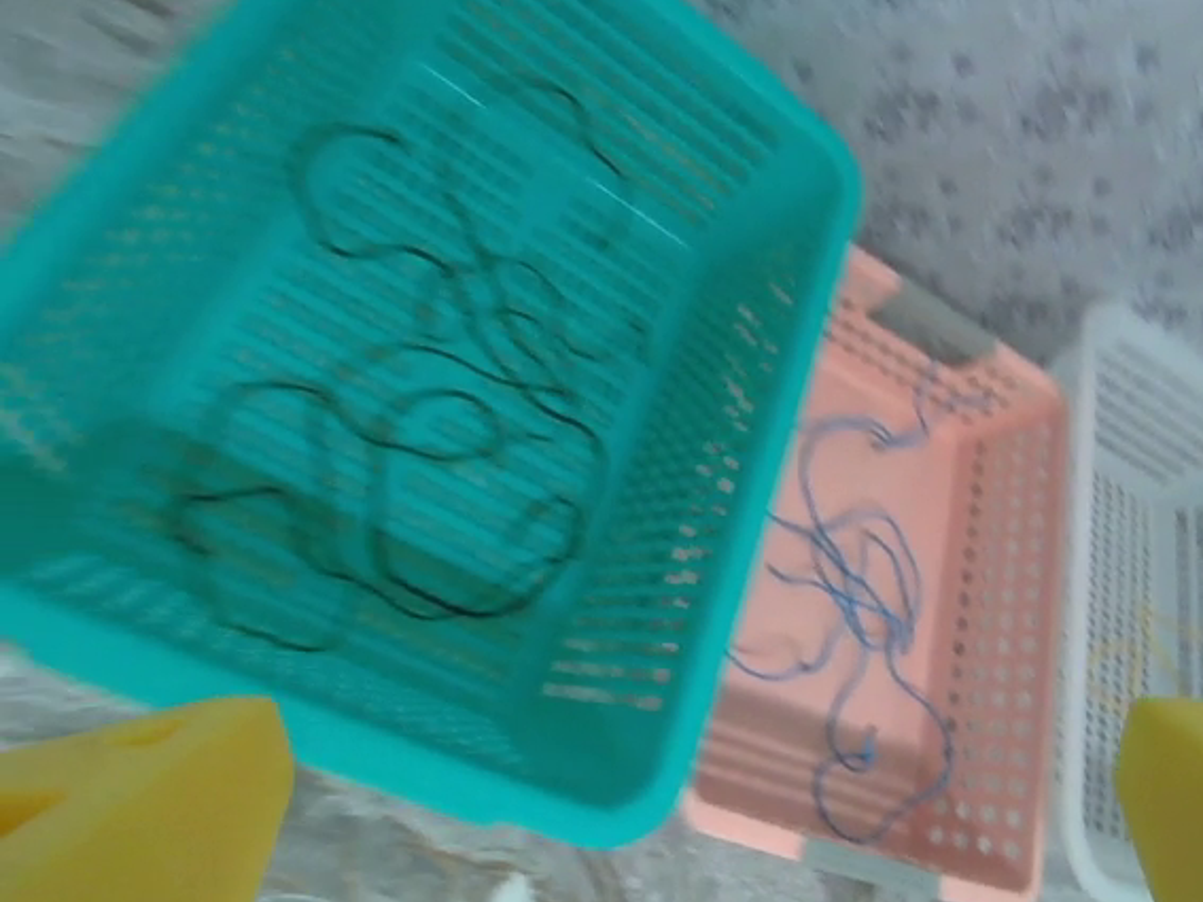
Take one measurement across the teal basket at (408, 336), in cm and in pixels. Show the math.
Actual span ≈ 26.6 cm
Edge pixels: (31, 223), (781, 447)
Span in the image = √((781 − 31)² + (447 − 223)²) = 783 px
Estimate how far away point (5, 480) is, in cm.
24.1
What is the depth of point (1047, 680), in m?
0.428
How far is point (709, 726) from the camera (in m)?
0.420
